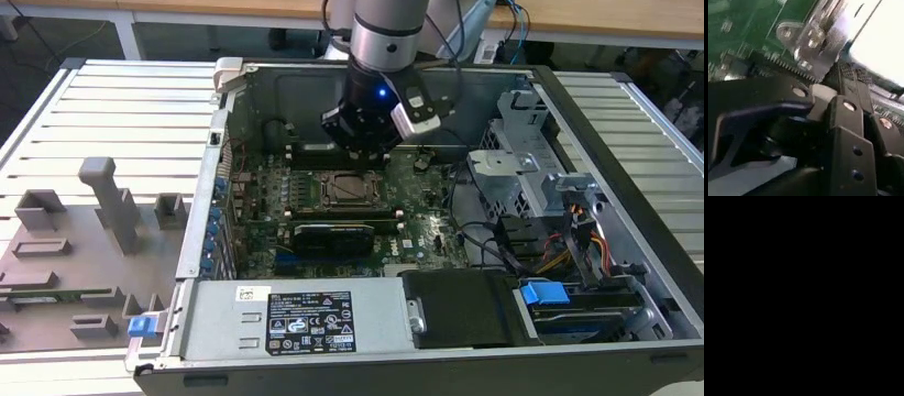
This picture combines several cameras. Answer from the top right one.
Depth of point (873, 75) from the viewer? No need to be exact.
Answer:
17 centimetres.
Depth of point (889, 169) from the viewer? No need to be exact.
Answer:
10 centimetres.
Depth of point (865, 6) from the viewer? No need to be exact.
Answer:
15 centimetres.
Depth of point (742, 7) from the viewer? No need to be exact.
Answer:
15 centimetres.
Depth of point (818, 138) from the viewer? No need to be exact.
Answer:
11 centimetres.
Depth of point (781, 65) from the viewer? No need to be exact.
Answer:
17 centimetres.
